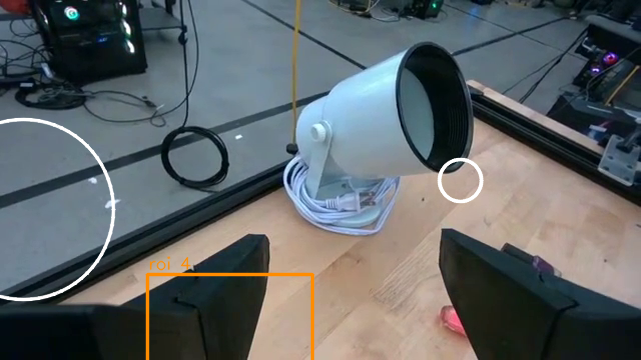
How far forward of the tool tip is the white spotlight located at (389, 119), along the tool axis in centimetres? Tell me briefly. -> About 14.8 centimetres along the axis.
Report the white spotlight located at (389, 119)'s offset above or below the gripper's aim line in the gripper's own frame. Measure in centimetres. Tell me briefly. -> Target offset 1.7 centimetres up.
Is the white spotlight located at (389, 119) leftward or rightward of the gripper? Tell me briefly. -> Confirmed: right.
